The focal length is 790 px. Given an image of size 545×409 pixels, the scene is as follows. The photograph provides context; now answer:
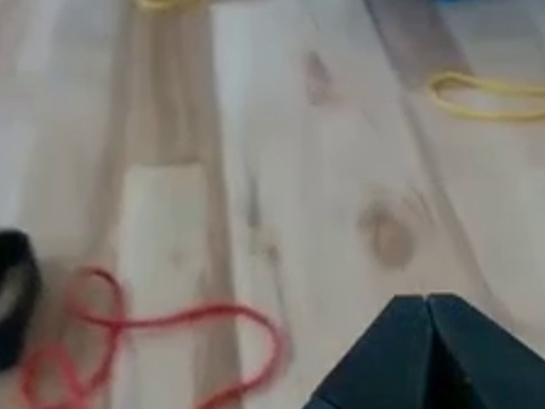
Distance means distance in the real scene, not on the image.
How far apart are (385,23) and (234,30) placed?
0.09 meters

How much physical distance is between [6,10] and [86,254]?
21.0 centimetres

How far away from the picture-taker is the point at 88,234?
0.33 meters

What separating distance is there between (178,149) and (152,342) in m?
0.11

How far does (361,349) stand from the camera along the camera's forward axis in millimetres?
86

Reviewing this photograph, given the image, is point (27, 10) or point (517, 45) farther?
point (27, 10)

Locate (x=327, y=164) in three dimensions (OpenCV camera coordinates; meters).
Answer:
(0.026, -0.018, 0.356)

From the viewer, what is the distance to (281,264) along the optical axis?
313 millimetres

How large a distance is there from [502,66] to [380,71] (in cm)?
6.6

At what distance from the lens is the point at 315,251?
31.7cm

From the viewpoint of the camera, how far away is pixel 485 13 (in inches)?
17.85

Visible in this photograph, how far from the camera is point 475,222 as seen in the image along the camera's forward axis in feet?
1.07

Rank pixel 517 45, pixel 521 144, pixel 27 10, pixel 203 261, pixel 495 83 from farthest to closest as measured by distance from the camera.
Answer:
pixel 27 10
pixel 517 45
pixel 495 83
pixel 521 144
pixel 203 261

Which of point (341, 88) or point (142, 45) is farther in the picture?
point (142, 45)

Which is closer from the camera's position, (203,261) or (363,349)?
(363,349)

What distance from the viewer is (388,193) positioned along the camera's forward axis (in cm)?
34.1

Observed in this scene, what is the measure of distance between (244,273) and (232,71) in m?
0.14

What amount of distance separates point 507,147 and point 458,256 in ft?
0.25

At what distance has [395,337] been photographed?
0.290 feet

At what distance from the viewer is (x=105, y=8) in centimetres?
46.4

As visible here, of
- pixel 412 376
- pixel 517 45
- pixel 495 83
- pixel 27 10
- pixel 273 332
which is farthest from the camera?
pixel 27 10

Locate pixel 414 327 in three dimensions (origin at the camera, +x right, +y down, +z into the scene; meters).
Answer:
(0.017, 0.014, 0.092)

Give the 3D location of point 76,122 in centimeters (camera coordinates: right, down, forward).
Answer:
(-9.1, -3.9, 38.5)
